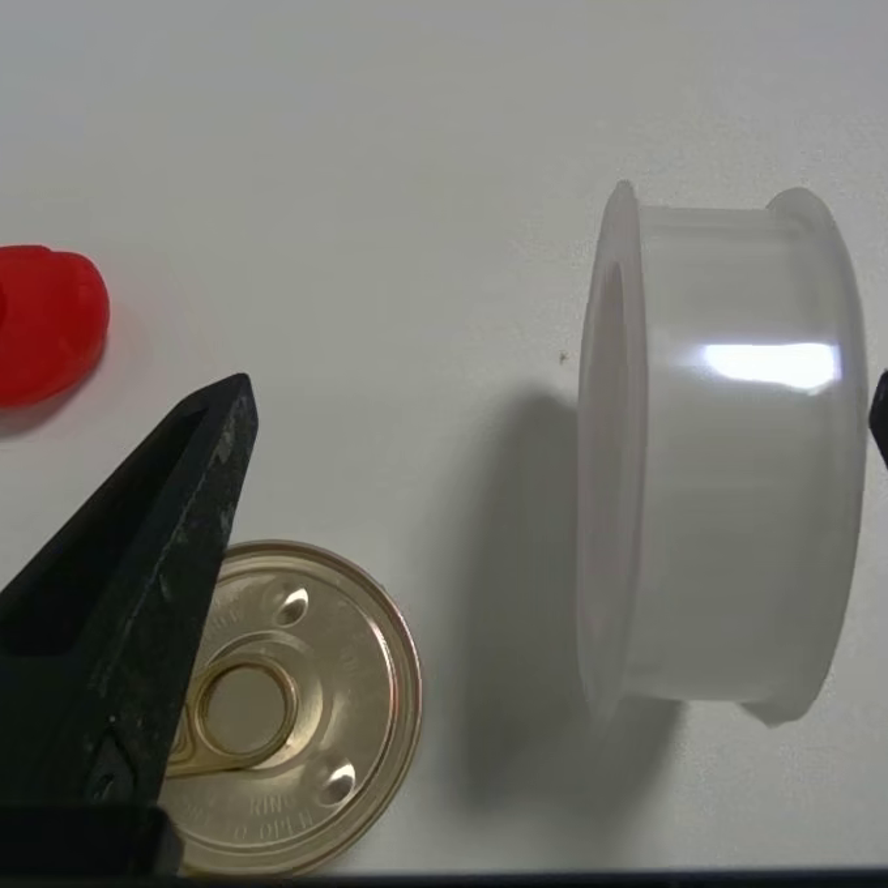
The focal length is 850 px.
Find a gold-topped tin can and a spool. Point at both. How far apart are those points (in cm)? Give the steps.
Gold-topped tin can: at (294, 705), depth: about 17.7 cm
Spool: at (724, 469), depth: about 12.7 cm
Offset in the image plane: about 9.3 cm
Depth offset = 17.7 - 12.7 = 5.0 cm
Straight-line distance = sqrt(offset in the image plane^2 + depth offset^2) = sqrt(9.3^2 + 5.0^2) = 10.6 cm
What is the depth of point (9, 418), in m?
0.23
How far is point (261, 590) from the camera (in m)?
0.18
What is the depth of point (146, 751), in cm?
8.1
